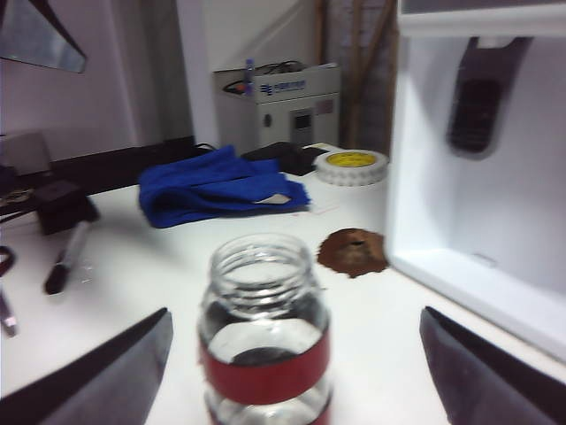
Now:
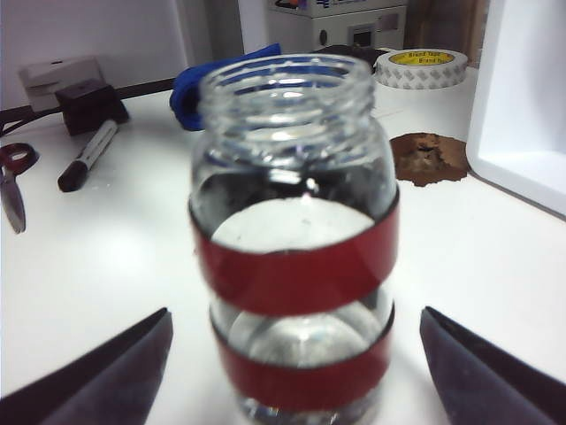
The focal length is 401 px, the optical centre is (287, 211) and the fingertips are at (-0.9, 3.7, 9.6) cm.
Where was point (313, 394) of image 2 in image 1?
out of view
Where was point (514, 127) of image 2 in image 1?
[415, 232]
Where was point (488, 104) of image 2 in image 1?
[395, 216]
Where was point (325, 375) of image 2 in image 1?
out of view
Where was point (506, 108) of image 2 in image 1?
[408, 219]
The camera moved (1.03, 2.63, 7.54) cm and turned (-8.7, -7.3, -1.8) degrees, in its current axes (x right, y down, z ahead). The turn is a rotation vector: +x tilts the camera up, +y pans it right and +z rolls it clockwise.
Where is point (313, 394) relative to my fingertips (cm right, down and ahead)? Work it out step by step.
Match in image 1: out of view, so can't triangulate
Depth ≈ 12.1 cm
Right of the camera = (x - centre x) × depth / focal length = (313 - 287) × 12.1 / 401 = 0.8 cm
Down from the camera = (y - centre y) × depth / focal length = (394 - 211) × 12.1 / 401 = 5.5 cm
From the fingertips = (right, down, depth) - fingertips = (0.8, 5.5, 12.1) - (-0.9, 3.7, 9.6) = (1.7, 1.8, 2.5) cm
Between the fingers? no
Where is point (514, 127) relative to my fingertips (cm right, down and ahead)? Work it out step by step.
Match in image 1: (415, 232)
Lens distortion: small
Without the rotation = (415, 232) rotated by (8.7, 7.3, 1.8) degrees = (475, 175)
Parallax in y = 175 - 127 = 48 px
Pixels from centre = 175 - 211 = -36 px
Depth = (focal length × move down - pixels from centre × move ahead) / parallax = (401 × 2.63 - (-36) × 7.54) / 48 = (1054.63 - (-271.44)) / 48 = 1326.07 / 48 = 27.6 cm
Right of the camera ≈ 15.5 cm
Down from the camera ≈ -5.8 cm
From the fingertips = (right, down, depth) - fingertips = (15.5, -5.8, 27.6) - (-0.9, 3.7, 9.6) = (16.4, -9.5, 18.0) cm
Between the fingers? no
